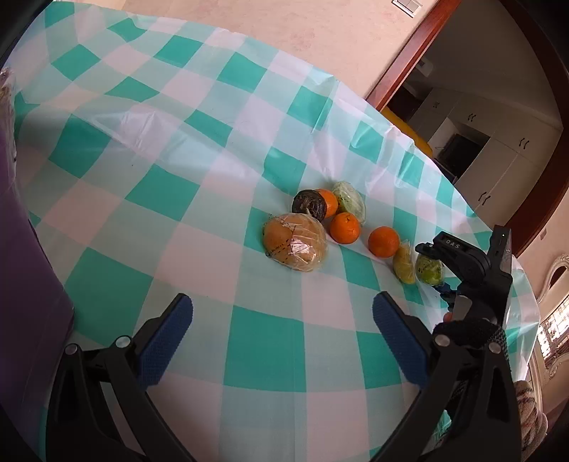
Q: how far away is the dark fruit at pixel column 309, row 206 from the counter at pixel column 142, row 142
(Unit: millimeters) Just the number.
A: 191
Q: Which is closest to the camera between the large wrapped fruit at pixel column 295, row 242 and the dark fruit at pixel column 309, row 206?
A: large wrapped fruit
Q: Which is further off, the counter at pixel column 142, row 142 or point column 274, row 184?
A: point column 274, row 184
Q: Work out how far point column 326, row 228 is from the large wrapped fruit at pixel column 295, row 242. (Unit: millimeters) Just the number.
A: 99
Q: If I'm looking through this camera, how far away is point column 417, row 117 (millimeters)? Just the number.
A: 2882
